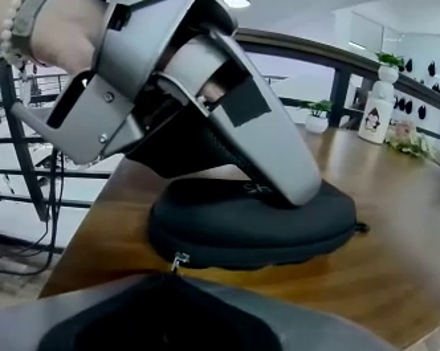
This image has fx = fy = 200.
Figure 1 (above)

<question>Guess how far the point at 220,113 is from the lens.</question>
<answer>10.7 cm</answer>
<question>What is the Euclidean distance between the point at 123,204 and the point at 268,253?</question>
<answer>13.8 cm</answer>
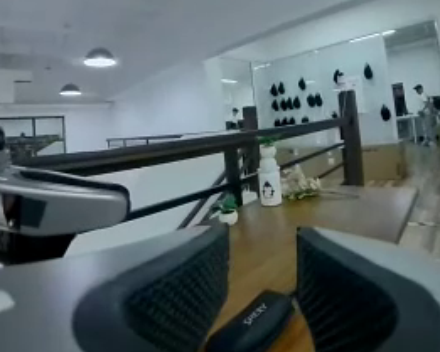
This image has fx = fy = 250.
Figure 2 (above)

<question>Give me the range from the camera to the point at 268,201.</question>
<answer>98.4 cm</answer>
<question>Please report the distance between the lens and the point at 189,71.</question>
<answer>387.8 cm</answer>
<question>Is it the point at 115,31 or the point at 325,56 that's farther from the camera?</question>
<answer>The point at 115,31</answer>
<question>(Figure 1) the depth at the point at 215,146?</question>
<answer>13.8 cm</answer>
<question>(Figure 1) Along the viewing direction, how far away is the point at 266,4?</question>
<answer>347.6 cm</answer>
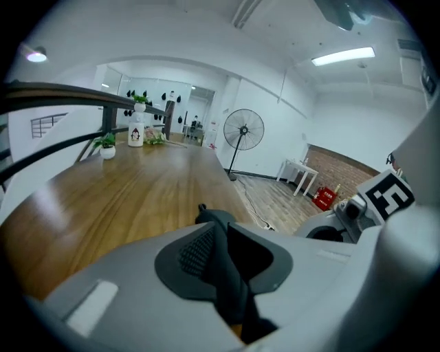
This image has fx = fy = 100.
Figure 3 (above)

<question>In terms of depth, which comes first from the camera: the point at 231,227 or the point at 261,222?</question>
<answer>The point at 231,227</answer>
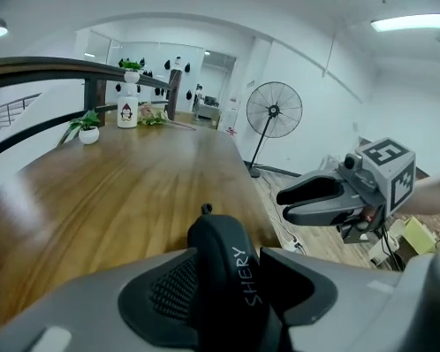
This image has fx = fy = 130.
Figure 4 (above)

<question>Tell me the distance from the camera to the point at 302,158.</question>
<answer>244.5 cm</answer>
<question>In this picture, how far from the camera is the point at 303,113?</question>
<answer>199.3 cm</answer>
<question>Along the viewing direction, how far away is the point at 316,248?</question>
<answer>114.0 cm</answer>
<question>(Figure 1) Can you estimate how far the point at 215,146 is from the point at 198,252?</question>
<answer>7.0 cm</answer>
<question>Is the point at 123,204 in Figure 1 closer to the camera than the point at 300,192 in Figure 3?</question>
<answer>Yep</answer>
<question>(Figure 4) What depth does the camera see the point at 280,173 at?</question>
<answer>260.6 cm</answer>
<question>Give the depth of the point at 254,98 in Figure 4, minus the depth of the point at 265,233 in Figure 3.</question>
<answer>161.5 cm</answer>
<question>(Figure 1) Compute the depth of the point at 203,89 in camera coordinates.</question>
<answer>11.0 cm</answer>
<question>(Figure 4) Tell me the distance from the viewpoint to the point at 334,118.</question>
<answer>203.3 cm</answer>
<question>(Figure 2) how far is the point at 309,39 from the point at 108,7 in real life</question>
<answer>342.6 cm</answer>
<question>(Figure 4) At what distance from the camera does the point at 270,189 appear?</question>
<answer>193.9 cm</answer>
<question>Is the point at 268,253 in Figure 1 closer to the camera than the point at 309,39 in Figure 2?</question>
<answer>Yep</answer>
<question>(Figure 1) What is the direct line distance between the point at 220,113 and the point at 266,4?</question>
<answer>492.2 cm</answer>
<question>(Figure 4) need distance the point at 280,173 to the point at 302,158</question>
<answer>56.6 cm</answer>
